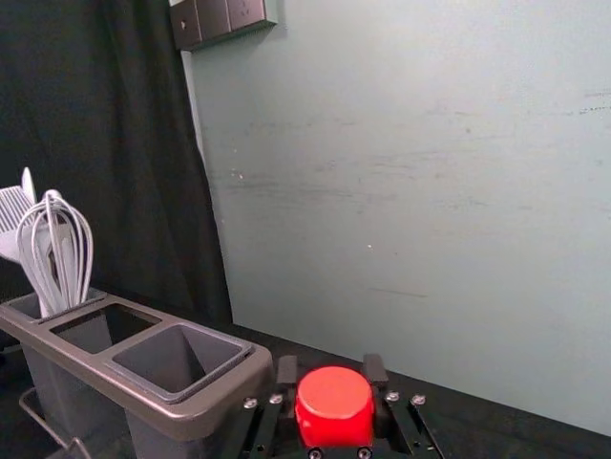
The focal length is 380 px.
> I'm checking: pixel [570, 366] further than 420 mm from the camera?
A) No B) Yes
B
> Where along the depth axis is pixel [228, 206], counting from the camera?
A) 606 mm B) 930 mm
B
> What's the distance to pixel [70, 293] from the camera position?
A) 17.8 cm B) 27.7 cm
B
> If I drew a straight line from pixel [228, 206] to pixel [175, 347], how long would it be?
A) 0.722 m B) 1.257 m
A
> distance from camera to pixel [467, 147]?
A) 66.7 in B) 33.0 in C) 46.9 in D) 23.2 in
D
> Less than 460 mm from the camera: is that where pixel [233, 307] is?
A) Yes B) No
B
